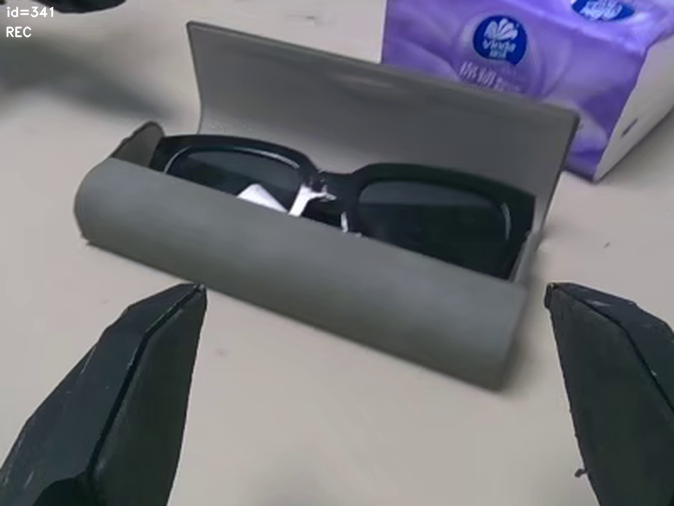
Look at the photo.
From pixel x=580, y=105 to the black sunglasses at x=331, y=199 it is 11.6 cm.
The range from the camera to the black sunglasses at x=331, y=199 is 23.1 cm.
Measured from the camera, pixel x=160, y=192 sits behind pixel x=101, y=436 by 14.4 cm.
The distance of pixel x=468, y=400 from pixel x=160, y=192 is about 12.1 cm.
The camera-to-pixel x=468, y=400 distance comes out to 20.0 cm.
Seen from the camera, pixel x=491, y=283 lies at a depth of 19.6 cm.
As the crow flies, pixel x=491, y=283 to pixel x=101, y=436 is 13.8 cm.
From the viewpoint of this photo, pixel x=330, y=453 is 18.3 cm away.
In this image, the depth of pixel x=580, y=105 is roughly 27.3 cm.
